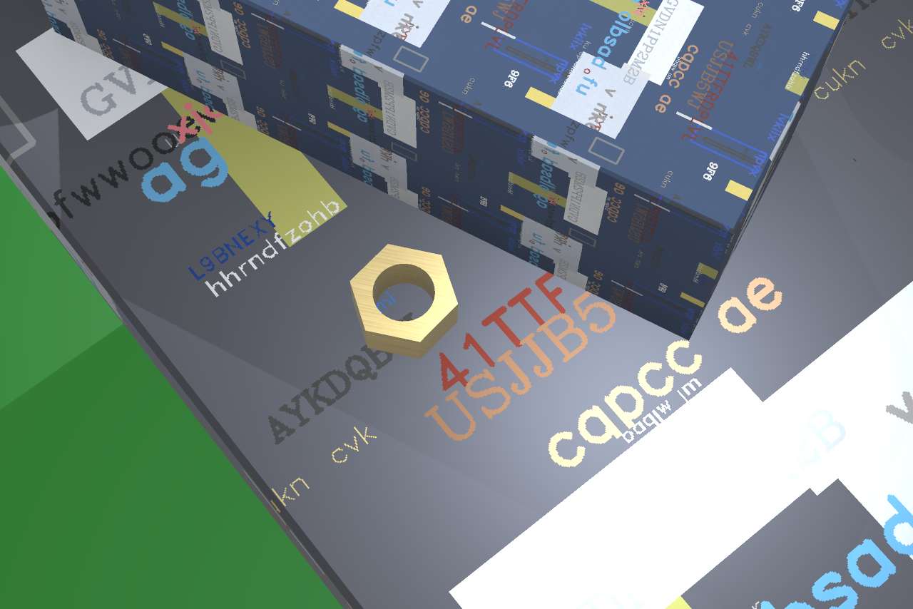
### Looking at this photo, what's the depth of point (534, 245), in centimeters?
42.0 centimeters.

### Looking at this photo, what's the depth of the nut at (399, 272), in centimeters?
42.3 centimeters.

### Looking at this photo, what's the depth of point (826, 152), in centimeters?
44.7 centimeters.

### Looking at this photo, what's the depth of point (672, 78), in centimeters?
37.4 centimeters.

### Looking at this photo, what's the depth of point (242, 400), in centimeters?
41.7 centimeters.

